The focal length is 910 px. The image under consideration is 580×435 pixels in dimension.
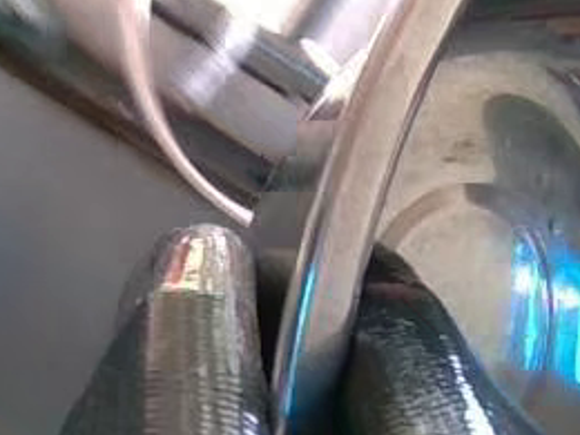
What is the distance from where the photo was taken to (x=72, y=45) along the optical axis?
0.434 metres

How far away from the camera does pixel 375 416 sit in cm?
6.6

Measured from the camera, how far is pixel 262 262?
8.0 cm

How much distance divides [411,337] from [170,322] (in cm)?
1.9

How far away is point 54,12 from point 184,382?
0.404 meters

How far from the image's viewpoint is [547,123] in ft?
0.499

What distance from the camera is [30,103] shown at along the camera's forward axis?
1.413 ft

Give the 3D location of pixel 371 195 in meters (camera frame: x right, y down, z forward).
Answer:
(0.006, -0.002, 0.073)

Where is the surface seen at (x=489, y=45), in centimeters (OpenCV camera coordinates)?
(3.0, -2.7, 14.0)

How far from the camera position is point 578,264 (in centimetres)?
16.2

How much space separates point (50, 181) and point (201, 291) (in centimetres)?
39.2

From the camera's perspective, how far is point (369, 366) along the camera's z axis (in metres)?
0.070

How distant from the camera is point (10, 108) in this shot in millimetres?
431

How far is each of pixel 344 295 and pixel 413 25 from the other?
2.3 cm

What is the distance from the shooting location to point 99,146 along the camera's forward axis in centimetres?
44.1

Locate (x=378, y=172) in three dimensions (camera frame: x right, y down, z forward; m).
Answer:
(0.007, -0.004, 0.074)
